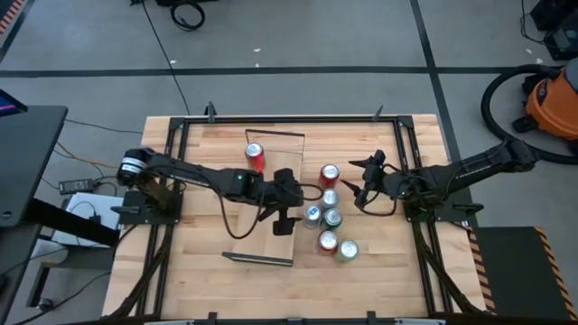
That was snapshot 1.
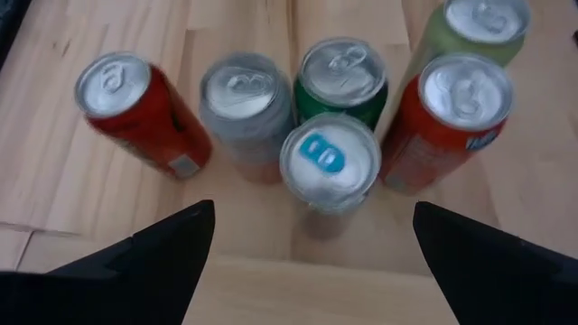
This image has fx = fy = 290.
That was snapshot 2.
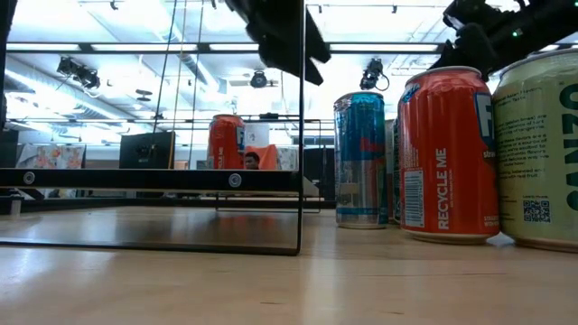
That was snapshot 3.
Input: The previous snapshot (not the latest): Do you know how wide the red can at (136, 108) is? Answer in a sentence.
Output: The width across the red can at (136, 108) works out to 6.1 cm.
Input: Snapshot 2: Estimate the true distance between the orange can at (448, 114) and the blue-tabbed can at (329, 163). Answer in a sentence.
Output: The actual distance between the orange can at (448, 114) and the blue-tabbed can at (329, 163) is close to 8.0 cm.
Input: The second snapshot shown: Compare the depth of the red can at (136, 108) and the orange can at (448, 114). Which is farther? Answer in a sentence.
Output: Of the red can at (136, 108) and the orange can at (448, 114), the camera is farther from the red can.
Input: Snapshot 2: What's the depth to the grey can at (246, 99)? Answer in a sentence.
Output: By my estimate, the grey can at (246, 99) is 19.2 cm from the camera.
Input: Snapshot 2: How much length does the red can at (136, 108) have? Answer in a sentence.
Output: The span of the red can at (136, 108) along its longest direction is 12.8 cm.
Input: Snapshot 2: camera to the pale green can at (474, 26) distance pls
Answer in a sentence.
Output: The pale green can at (474, 26) is at a depth of 19.8 cm.
